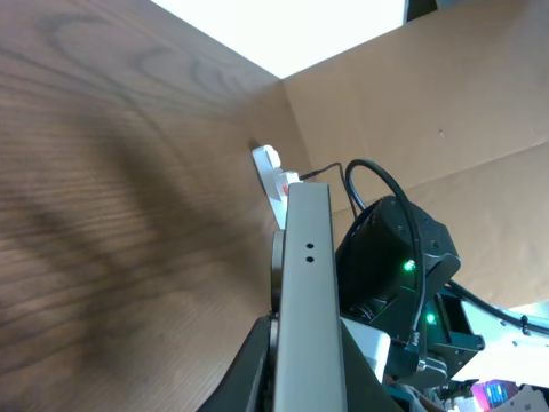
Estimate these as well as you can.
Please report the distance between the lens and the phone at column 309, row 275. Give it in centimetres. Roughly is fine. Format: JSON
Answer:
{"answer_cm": 9}
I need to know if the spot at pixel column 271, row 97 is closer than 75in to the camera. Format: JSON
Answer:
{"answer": true}
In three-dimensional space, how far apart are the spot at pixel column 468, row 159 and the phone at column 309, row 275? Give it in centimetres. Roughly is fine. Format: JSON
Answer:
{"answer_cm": 100}
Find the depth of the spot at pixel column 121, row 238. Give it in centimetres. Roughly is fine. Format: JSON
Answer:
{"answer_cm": 32}
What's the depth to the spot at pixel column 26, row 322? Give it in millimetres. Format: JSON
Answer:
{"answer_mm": 231}
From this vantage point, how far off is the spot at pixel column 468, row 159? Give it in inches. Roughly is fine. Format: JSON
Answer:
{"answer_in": 37}
